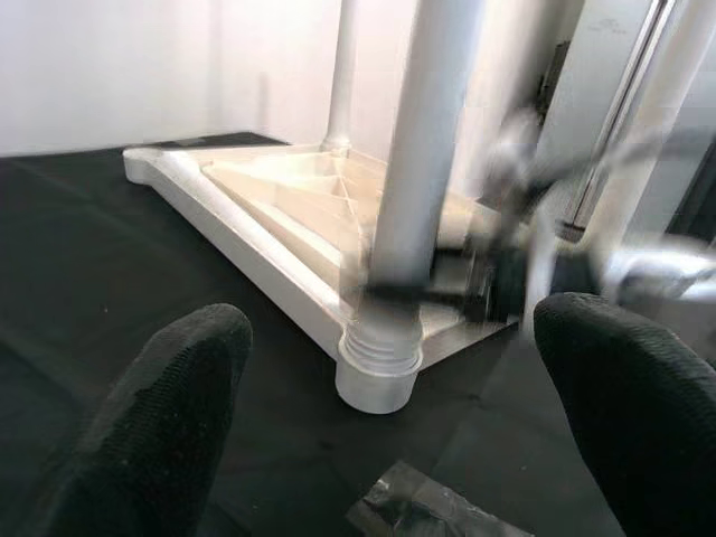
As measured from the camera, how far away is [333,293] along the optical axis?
1.217 feet

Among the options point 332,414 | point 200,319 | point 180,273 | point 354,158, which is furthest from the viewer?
point 354,158

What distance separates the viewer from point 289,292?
1.232 feet

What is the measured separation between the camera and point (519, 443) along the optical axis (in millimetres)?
304

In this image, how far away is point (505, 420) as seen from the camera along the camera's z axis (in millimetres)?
322

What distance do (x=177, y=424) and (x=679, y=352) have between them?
2.98 inches

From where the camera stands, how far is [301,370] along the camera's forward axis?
325 millimetres

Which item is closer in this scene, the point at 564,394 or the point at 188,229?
the point at 564,394

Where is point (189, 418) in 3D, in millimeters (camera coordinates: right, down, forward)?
(-26, 23, 70)

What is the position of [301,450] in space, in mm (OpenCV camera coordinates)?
(-35, 107, 268)

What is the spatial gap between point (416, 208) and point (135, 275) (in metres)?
0.273

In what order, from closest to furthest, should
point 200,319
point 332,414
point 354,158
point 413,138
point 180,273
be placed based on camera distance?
1. point 200,319
2. point 413,138
3. point 332,414
4. point 180,273
5. point 354,158

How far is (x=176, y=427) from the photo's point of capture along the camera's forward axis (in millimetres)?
66

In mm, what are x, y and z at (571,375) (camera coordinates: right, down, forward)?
(40, 20, 87)

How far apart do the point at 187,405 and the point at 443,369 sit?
1.014 feet

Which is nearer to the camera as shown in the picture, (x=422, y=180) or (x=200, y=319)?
(x=200, y=319)

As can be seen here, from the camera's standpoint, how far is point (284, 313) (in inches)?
15.08

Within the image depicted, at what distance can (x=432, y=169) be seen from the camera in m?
0.240

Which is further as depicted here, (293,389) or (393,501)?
(293,389)

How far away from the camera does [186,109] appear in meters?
0.790

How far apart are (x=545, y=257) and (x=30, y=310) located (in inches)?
14.01

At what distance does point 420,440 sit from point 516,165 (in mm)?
178

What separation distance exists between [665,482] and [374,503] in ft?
0.688
